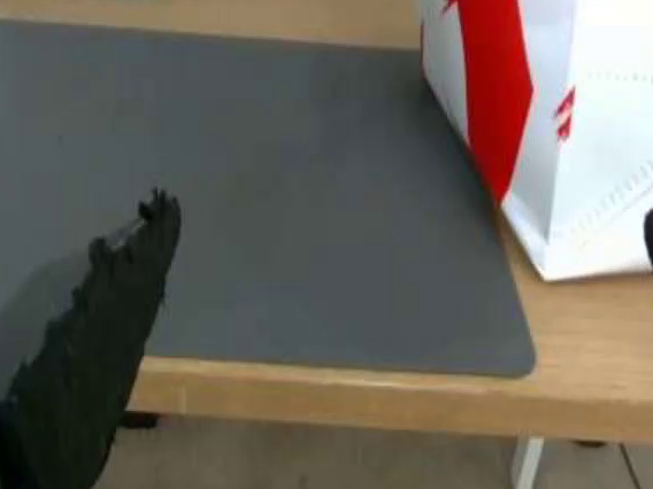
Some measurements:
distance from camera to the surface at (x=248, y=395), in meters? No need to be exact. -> Around 0.28 m.
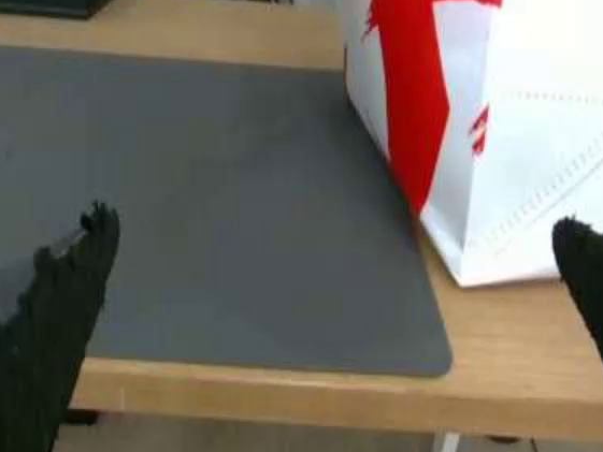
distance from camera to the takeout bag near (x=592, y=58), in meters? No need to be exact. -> Around 0.29 m.
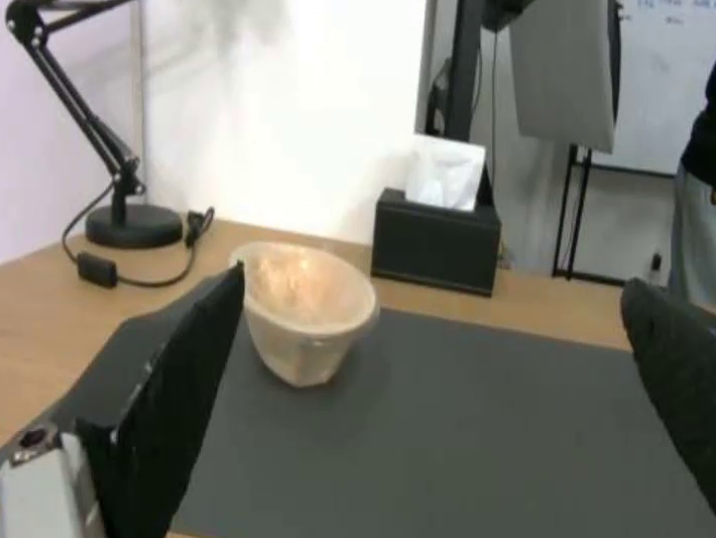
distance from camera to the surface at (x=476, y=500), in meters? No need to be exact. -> Around 0.38 m.
